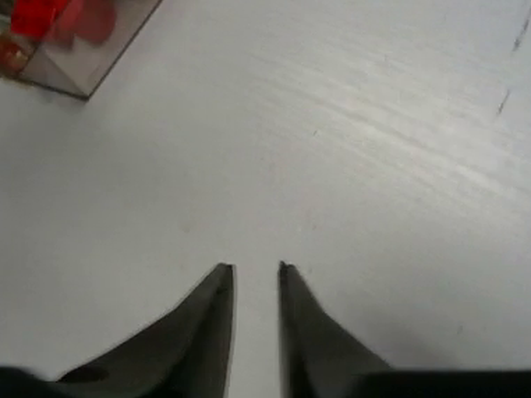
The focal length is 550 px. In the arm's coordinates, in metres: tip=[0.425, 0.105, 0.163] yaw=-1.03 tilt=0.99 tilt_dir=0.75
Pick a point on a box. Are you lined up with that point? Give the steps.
Box: pixel (131, 9)
Where the gripper would land if it went straight down: (351, 266)
Offset right in the picture ≈ -0.124 m
Offset up in the picture ≈ 0.147 m
Picture right, in the arm's axes = (cos(yaw), sin(yaw)) = (cos(-1.03), sin(-1.03)) = (0.515, -0.857)
Picture up, in the arm's axes = (-sin(yaw), cos(yaw)) = (0.857, 0.515)
Move = offset right × picture right + offset up × picture up = -0.124 × (0.515, -0.857) + 0.147 × (0.857, 0.515) = (0.062, 0.182) m
Goal = tip + move = (0.425, 0.105) + (0.062, 0.182) = (0.487, 0.287) m
Distance to move = √(0.062² + 0.182²) = 0.192 m
Lined up (within 0.02 m)? 0.192 ≥ 0.02, so no
